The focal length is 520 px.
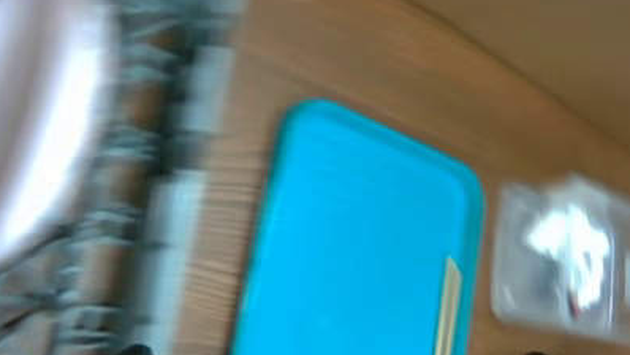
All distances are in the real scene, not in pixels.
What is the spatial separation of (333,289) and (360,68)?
250mm

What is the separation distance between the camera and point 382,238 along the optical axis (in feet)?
1.899

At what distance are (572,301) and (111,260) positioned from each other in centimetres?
62.5

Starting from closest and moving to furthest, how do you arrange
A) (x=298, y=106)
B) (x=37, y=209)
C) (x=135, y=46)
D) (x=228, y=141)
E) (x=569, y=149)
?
(x=37, y=209)
(x=135, y=46)
(x=228, y=141)
(x=298, y=106)
(x=569, y=149)

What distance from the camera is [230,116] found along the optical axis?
1.631ft

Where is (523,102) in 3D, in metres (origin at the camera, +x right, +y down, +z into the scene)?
(0.312, -0.113, 0.760)

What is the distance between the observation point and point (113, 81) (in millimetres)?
427

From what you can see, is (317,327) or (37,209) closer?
(37,209)

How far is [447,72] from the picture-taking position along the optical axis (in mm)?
675

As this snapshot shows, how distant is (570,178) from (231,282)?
0.597m

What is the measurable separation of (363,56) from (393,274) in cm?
25.4

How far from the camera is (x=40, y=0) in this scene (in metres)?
0.313

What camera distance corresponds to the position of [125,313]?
0.395 m

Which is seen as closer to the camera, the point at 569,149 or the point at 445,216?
the point at 445,216

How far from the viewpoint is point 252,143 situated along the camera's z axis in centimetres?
50.7

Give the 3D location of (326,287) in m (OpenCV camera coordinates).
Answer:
(0.013, 0.114, 0.531)

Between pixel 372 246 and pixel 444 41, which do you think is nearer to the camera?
pixel 372 246

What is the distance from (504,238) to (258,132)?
1.277ft

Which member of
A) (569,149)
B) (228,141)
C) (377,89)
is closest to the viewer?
(228,141)

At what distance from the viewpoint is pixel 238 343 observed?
1.548ft

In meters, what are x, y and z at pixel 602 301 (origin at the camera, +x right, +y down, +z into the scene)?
(0.476, 0.206, 0.822)

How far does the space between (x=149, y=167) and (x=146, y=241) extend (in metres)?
0.066

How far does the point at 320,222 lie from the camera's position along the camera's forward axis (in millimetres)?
537
